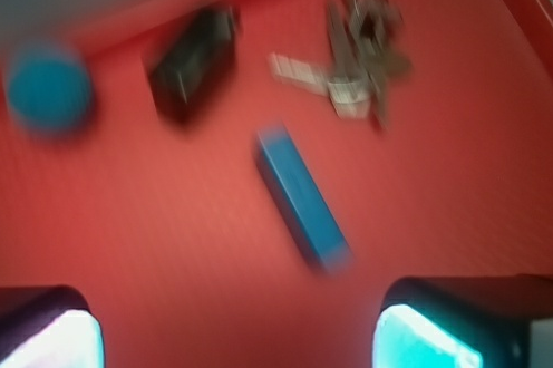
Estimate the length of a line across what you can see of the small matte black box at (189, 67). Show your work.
True size ≈ 5.7 cm
Edge pixels: (157, 108), (234, 11)
Size in the image = √((234 − 157)² + (108 − 11)²) = 124 px
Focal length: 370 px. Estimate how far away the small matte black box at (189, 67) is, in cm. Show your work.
Distance = focal length × true size / size in the image = 370 × 5.7 / 124 = 17.0 cm
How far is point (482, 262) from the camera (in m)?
0.182
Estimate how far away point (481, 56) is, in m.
0.204
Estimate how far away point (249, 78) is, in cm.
19.9
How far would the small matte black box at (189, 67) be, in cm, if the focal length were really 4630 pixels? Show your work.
Distance = focal length × true size / size in the image = 4630 × 5.7 / 124 = 212.8 cm
